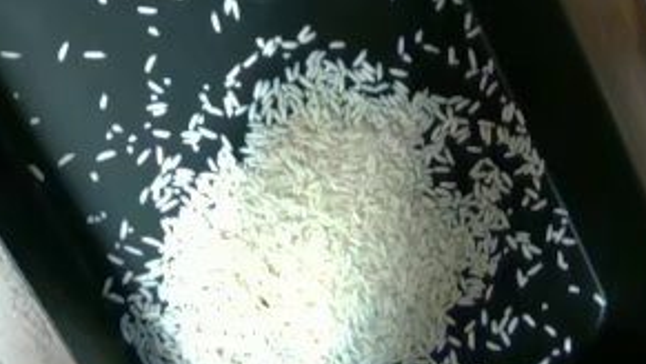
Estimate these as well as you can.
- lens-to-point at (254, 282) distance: 25.5 centimetres.
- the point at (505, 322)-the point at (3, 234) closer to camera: The point at (3, 234).
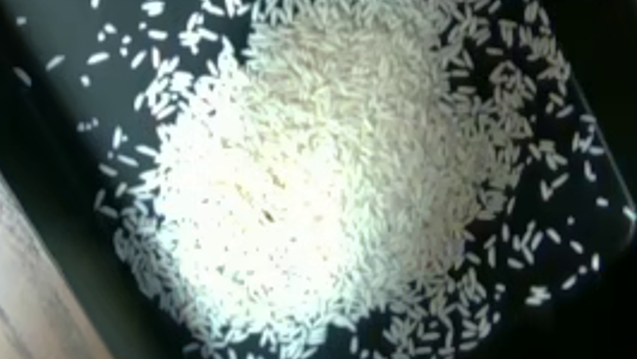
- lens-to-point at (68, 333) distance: 25.9 centimetres.
